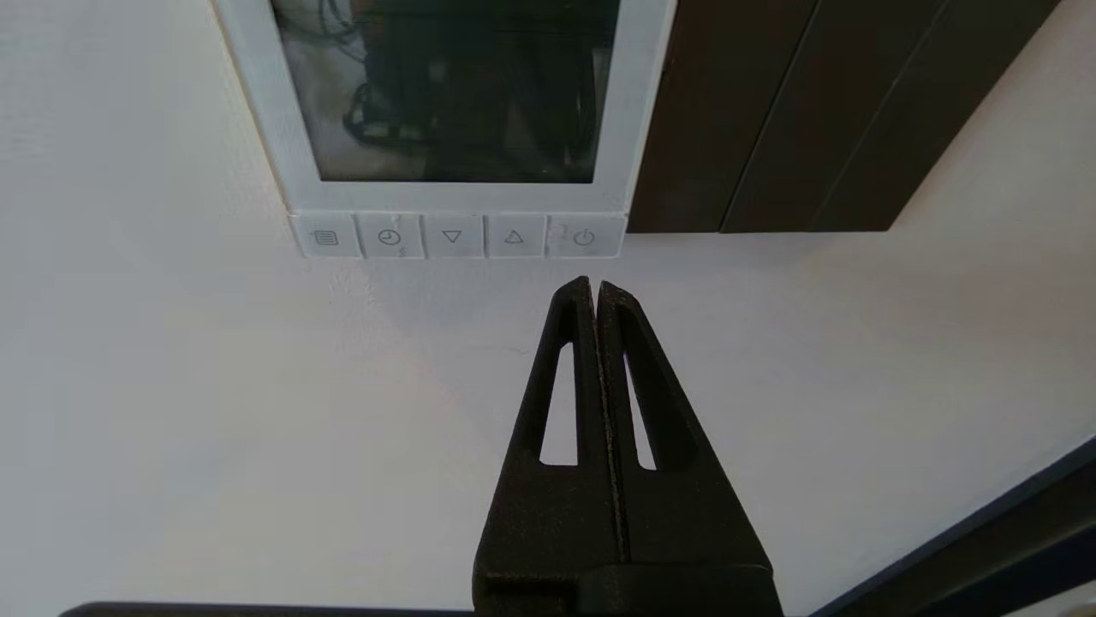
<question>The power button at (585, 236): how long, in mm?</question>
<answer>20 mm.</answer>
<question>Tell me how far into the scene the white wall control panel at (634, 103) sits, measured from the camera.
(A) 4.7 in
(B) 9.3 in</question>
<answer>A</answer>
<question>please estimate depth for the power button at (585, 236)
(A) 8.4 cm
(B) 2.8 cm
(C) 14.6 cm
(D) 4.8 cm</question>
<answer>C</answer>
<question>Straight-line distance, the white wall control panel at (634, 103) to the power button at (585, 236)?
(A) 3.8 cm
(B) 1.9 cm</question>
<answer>A</answer>
